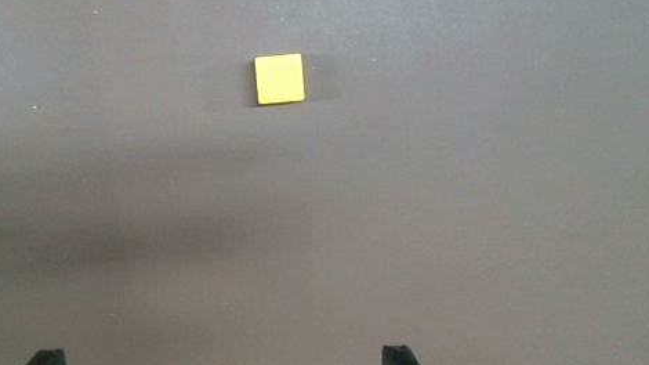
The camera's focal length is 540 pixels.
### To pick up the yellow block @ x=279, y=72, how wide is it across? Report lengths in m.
0.049m.

